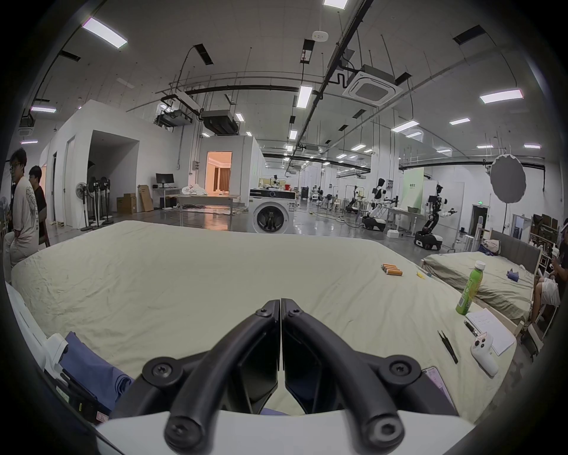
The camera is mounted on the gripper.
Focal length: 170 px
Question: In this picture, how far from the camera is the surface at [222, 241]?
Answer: 83.9 cm

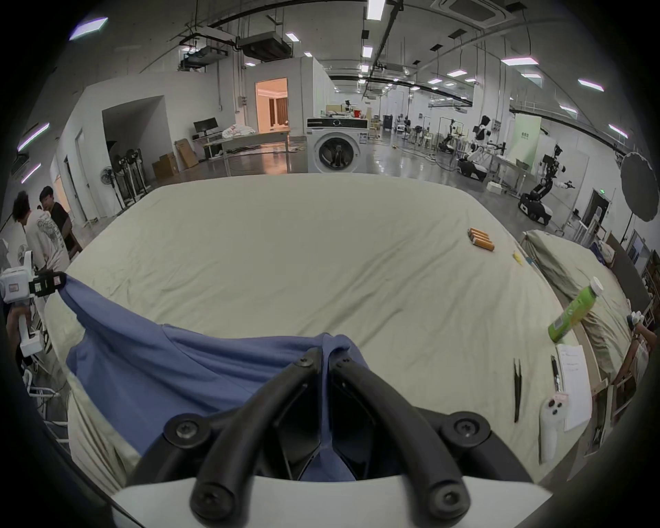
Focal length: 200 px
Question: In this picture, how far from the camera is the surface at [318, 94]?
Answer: 495.9 cm

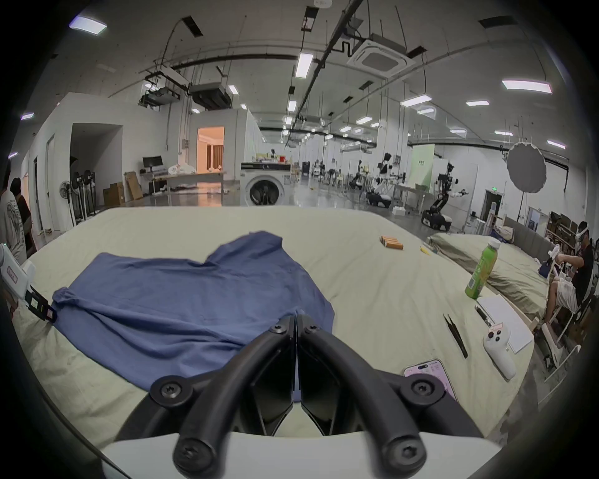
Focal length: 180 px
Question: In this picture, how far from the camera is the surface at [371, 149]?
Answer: 721.1 cm

